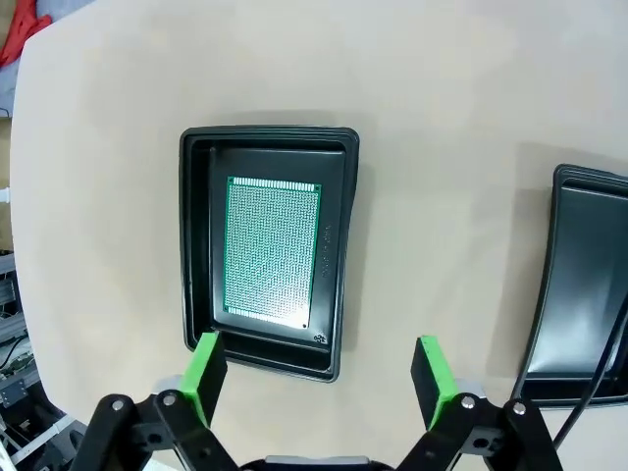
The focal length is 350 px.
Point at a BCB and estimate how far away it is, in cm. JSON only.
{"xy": [270, 250], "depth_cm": 28.4}
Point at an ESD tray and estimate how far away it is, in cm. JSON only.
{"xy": [194, 295], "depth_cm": 28.7}
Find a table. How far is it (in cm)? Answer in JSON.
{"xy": [442, 88], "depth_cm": 23.0}
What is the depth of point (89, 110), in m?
0.310
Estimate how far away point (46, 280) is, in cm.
37.5
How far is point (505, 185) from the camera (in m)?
0.232
